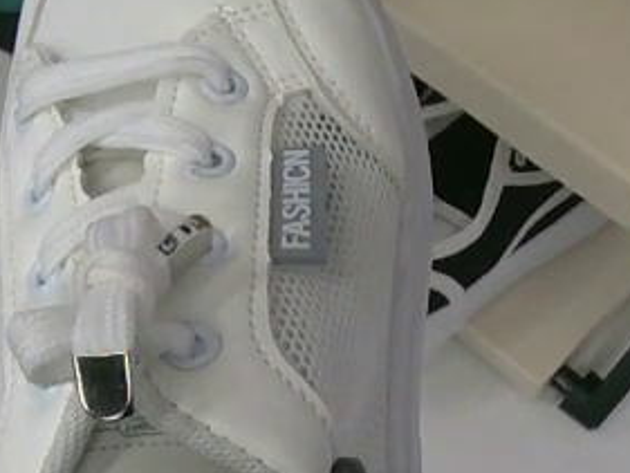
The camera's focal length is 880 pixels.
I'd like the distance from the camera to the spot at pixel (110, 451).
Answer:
About 0.128 m
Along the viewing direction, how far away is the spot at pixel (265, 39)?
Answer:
About 0.162 m
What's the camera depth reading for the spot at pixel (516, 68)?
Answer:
About 0.283 m
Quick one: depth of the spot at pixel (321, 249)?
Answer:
About 0.139 m
